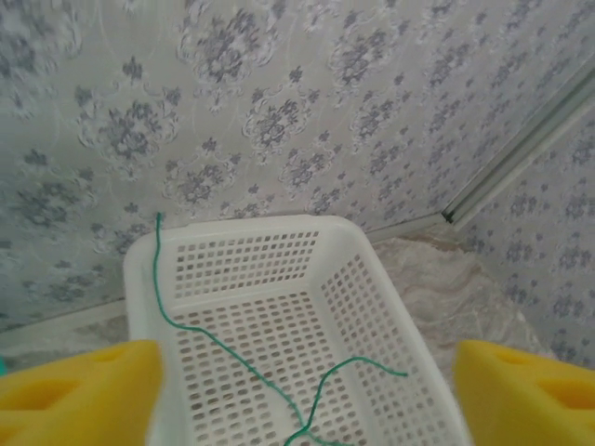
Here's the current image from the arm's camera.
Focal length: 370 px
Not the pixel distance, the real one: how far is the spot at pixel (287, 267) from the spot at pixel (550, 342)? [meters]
roughly 0.523 meters
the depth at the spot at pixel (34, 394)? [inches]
roughly 2.8 inches
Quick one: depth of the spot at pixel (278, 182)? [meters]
roughly 0.381 meters
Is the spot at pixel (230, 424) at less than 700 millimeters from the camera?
yes
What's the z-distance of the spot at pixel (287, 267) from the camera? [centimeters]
roughly 45.3 centimeters
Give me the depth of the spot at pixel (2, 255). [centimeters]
roughly 28.0 centimeters
